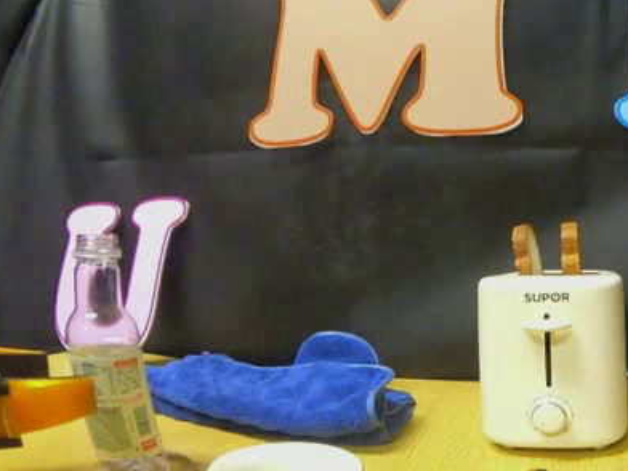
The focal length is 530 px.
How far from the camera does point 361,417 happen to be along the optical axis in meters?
0.430

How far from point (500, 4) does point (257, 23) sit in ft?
1.238

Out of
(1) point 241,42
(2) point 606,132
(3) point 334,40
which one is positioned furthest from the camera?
(1) point 241,42

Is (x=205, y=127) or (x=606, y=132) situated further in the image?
(x=205, y=127)

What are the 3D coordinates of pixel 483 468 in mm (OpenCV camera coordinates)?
(117, 214, 362)

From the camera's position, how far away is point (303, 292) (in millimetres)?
737

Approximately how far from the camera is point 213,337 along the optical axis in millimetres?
808

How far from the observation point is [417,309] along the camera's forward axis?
67.5 cm

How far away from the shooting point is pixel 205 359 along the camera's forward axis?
655 mm

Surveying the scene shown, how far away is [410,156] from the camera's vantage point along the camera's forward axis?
663 mm

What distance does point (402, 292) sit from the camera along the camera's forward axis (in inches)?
26.89

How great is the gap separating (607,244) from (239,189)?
1.741 ft

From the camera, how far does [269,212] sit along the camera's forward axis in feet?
2.466

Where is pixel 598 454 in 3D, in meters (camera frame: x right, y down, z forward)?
(0.213, 0.210, 0.339)

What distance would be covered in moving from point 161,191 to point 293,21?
0.355 m

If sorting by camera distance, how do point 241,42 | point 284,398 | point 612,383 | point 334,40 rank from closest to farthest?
1. point 612,383
2. point 284,398
3. point 334,40
4. point 241,42

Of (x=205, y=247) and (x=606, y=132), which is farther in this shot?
(x=205, y=247)

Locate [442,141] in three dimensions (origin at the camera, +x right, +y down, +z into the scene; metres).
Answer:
(0.163, -0.138, 0.647)

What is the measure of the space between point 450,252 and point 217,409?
37.0cm

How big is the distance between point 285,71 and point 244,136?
121 millimetres

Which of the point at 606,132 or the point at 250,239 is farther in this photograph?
the point at 250,239

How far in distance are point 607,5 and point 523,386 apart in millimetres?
579

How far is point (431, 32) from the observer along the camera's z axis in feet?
2.129
